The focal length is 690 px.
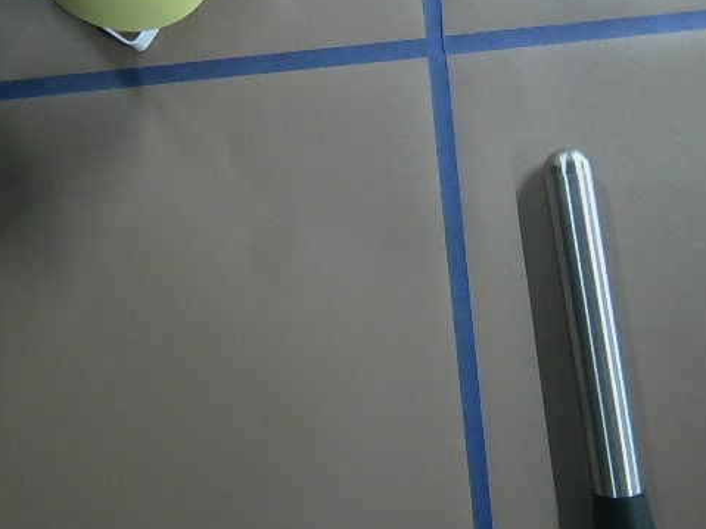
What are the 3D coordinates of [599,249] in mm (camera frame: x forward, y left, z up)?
(342, -122, 7)

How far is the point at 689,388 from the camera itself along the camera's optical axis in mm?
358

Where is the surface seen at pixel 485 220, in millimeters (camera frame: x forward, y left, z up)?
(355, -69, 23)

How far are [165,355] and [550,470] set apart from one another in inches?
8.20

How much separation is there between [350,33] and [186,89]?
0.09 m

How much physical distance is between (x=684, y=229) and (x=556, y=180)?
0.08 metres

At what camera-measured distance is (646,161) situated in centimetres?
35.4

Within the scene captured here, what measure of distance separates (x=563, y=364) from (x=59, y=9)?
320 mm

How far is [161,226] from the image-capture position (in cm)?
35.5

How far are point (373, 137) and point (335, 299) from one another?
86 mm

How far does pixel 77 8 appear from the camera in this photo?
0.26 meters

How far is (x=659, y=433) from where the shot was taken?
1.178 ft

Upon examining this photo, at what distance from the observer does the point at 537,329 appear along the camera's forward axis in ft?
1.17

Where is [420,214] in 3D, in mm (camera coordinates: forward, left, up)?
(355, -35, 26)

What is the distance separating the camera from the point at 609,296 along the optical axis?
13.50 inches

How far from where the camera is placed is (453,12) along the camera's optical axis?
351 mm

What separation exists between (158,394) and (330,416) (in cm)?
9.0

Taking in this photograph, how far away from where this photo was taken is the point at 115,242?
35.5 cm
